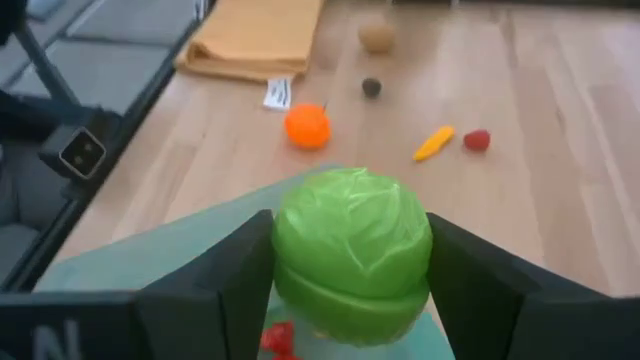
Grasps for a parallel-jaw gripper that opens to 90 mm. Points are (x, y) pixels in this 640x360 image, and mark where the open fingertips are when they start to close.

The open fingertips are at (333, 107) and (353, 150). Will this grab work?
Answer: No

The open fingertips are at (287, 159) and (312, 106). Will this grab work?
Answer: Yes

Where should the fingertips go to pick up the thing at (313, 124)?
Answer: [[277, 137], [338, 130]]

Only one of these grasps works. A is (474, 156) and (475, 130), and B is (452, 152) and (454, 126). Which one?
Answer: A

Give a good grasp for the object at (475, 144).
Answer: [[464, 127], [489, 158]]

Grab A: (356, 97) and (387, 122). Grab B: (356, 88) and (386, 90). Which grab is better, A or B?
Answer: B

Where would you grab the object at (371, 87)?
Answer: [[349, 80], [393, 100]]

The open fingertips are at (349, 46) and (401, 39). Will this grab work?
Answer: Yes

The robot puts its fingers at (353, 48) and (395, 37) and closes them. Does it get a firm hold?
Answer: Yes

